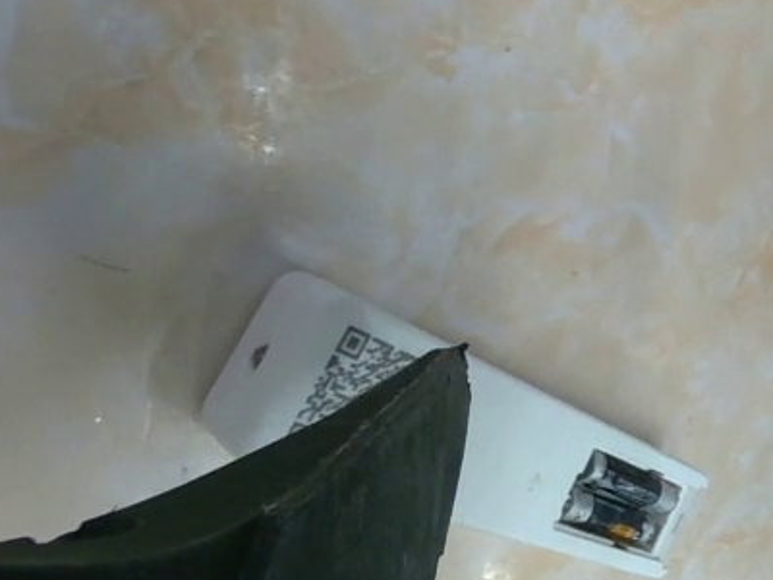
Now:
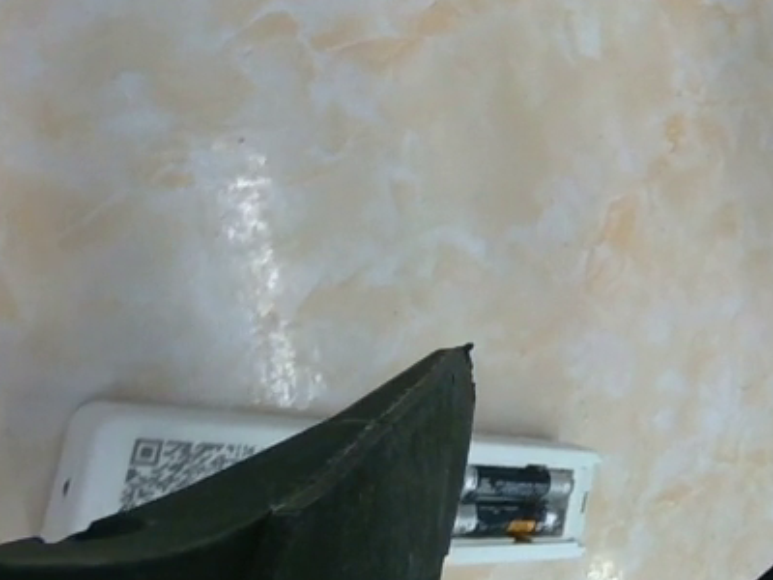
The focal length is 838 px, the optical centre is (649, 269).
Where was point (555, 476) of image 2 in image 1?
[665, 488]
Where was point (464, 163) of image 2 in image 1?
[676, 144]
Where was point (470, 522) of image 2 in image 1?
[585, 513]
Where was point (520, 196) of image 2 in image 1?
[708, 194]
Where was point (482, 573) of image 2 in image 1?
[558, 565]
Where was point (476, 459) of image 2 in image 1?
[611, 448]
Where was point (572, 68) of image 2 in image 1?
out of view
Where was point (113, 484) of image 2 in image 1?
[313, 366]
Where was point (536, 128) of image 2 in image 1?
[741, 132]
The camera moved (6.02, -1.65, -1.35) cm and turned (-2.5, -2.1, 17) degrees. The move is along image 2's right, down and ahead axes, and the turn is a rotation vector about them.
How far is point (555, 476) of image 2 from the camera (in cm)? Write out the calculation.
Same point in image 1: (665, 488)
Lens distortion: small
With the camera's turn undone = (665, 488) rotated by (2.5, 2.1, -17) degrees = (753, 432)
Shift in x = 753 − 555 = 198 px
Pixels from centre = 753 − 649 = 104 px
Depth = (focal length × move right − pixels from centre × move ahead) / shift = (838 × 6.02 − 104 × (-1.35)) / 198 = (5044.76 − (-140.4)) / 198 = 5185.16 / 198 = 26.2 cm
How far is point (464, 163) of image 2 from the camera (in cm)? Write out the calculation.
Same point in image 1: (676, 144)
Lens distortion: small
With the camera's turn undone = (676, 144) rotated by (2.5, 2.1, -17) degrees = (663, 100)
Shift in x = 663 − 464 = 199 px
Pixels from centre = 663 − 649 = 14 px
Depth = (focal length × move right − pixels from centre × move ahead) / shift = (838 × 6.02 − 14 × (-1.35)) / 199 = (5044.76 − (-18.9)) / 199 = 5063.66 / 199 = 25.4 cm
